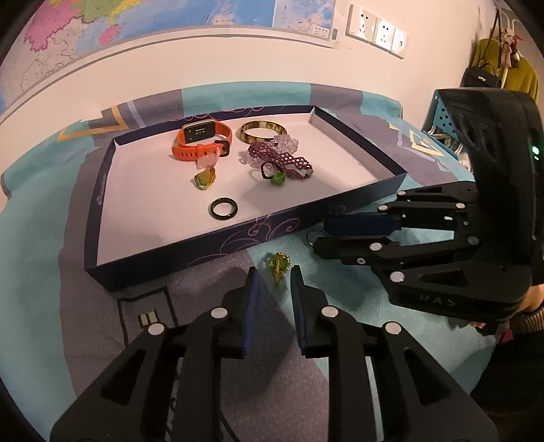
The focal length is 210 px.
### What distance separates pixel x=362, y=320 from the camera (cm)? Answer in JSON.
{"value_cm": 12.0}

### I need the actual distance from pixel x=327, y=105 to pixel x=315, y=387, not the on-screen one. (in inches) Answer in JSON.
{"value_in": 19.1}

